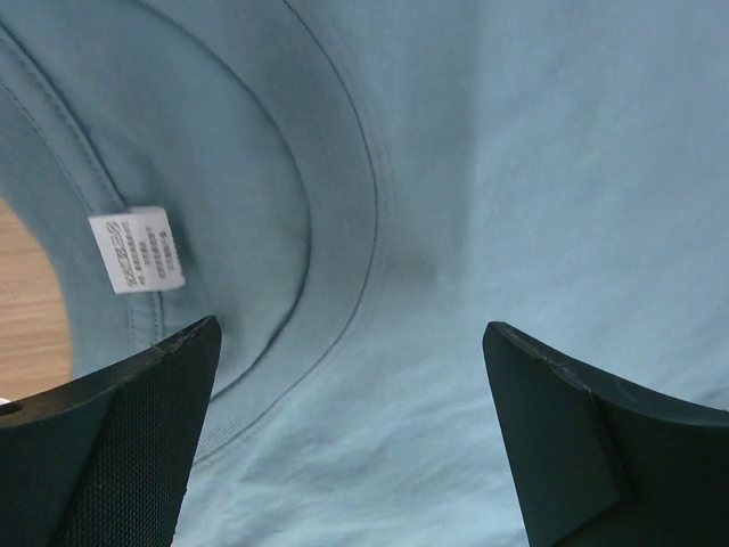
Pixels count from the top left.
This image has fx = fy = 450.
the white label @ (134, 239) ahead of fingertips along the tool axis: 15 mm
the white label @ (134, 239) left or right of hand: left
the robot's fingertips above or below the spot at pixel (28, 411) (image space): above
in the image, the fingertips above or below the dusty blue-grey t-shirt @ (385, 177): below
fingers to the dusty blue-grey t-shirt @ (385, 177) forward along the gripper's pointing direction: 39 mm
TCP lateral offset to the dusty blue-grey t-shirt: right 10 mm
